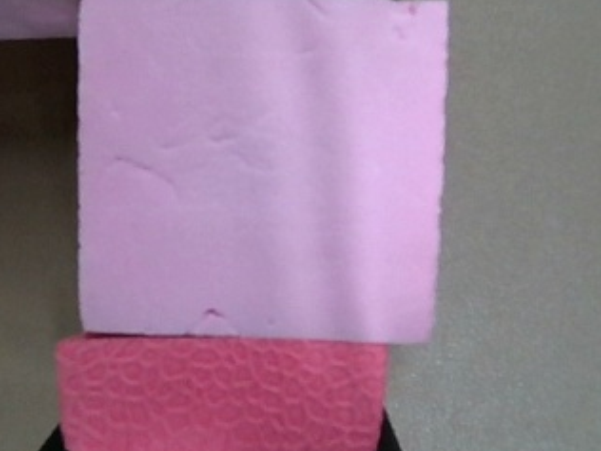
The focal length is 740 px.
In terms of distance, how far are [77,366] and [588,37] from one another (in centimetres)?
14.1

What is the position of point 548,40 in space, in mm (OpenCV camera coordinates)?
(61, -46, 181)

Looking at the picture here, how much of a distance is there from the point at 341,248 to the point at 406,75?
31mm

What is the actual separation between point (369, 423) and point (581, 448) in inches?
3.57

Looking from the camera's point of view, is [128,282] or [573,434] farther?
[573,434]

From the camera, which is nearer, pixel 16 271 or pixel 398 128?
pixel 398 128

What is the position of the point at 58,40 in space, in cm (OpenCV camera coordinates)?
(-6.0, -4.6, 17.9)

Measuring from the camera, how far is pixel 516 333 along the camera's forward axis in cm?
19.0

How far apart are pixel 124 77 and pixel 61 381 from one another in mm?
54

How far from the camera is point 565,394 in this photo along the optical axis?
193 mm

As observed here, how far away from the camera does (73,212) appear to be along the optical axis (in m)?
0.18

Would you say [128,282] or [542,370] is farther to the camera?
[542,370]

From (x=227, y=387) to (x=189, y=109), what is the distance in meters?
0.05

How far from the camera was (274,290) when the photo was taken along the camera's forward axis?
0.419ft

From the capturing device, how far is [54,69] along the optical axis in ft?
0.59

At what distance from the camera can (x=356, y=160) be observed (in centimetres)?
12.5

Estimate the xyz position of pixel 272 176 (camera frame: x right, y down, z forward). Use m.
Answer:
(-0.005, -0.008, 0.125)

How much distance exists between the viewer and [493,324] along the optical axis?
7.48 inches

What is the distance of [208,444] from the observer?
12.9cm

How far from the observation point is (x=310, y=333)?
129 millimetres

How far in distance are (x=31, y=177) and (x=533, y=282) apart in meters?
0.13
